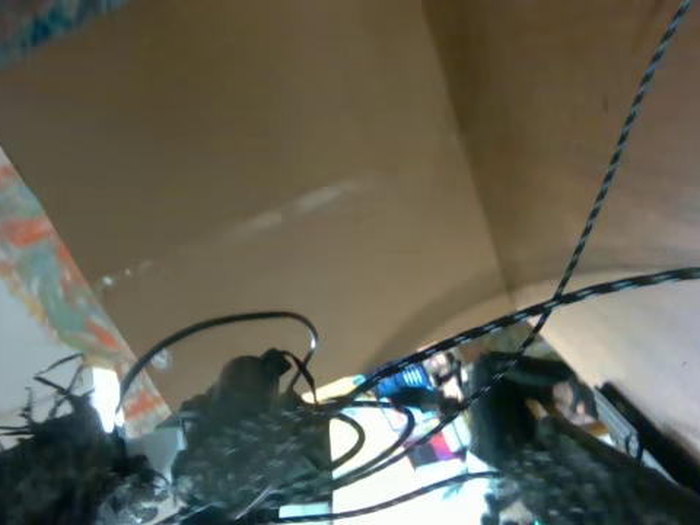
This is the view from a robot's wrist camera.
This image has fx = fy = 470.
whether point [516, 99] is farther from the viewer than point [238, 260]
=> No
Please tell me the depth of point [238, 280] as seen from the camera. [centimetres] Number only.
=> 91.0
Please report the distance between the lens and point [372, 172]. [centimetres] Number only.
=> 86.8
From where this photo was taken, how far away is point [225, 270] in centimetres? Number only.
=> 89.8
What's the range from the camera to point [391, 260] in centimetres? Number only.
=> 94.5
